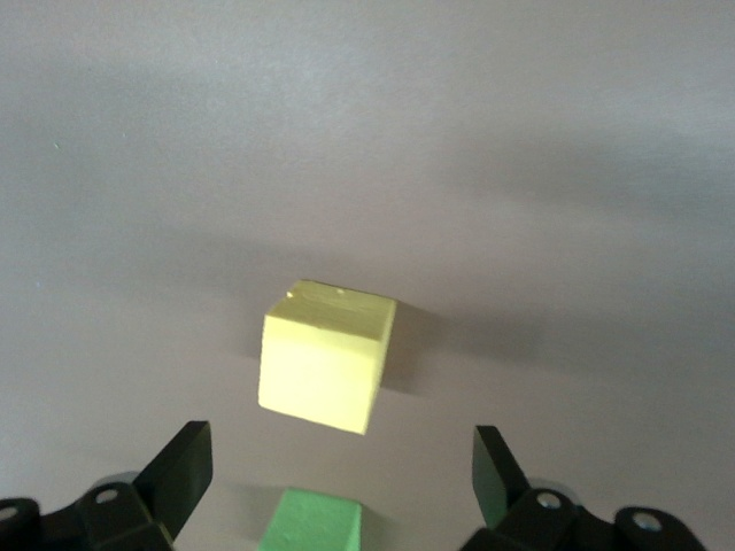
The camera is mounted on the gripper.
- the yellow block at pixel column 327, row 357 along-axis offset from the fingertips: 7.3 cm
- sideways and up-down fingertip shift to the yellow block at pixel column 327, row 357: left: 1.3 cm, up: 1.5 cm
- the green cube at pixel column 311, row 522 lateral side vs the fingertips: left
- Wrist-cam up/down from the gripper's centerline toward the green cube at pixel column 311, row 522: down
